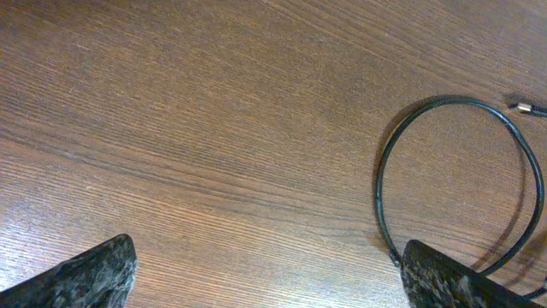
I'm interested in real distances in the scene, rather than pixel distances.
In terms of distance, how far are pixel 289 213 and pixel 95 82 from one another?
0.184 meters

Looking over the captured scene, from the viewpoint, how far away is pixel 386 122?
256mm

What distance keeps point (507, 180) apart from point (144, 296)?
0.364 meters

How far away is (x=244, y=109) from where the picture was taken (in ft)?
0.754

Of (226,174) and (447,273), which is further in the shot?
(226,174)

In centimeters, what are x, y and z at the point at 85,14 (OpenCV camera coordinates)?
(-14.1, -10.4, 20.4)

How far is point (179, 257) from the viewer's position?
22.4 cm

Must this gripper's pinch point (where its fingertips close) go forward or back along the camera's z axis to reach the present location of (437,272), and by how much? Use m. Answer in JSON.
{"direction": "back", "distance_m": 0.018}

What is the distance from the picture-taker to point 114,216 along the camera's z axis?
0.213 metres

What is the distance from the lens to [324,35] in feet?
0.791

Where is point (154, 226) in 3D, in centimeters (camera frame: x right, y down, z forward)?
(-9.6, 5.7, 21.9)

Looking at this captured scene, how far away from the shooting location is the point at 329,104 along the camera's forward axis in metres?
0.245

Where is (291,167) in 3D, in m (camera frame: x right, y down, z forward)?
(0.014, 0.011, 0.240)

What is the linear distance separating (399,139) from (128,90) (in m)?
0.237

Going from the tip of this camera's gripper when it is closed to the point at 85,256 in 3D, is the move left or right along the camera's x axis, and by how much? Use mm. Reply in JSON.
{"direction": "left", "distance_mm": 50}

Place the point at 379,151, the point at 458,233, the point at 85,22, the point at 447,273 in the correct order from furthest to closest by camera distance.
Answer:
the point at 458,233, the point at 379,151, the point at 85,22, the point at 447,273

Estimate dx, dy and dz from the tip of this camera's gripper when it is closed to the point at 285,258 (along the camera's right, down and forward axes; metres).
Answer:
(0.011, 0.057, 0.147)

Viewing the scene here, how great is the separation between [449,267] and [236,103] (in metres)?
0.188

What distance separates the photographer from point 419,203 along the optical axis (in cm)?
26.7

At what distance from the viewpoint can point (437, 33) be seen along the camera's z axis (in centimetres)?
26.3

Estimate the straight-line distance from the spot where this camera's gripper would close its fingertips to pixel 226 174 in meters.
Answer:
0.141

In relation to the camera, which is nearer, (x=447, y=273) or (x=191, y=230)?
(x=447, y=273)

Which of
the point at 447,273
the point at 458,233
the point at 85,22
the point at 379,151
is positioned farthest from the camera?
the point at 458,233

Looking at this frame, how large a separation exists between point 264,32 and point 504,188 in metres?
0.289

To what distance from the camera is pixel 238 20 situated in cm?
22.6

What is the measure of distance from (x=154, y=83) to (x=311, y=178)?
150 millimetres

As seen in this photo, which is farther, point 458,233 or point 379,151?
point 458,233
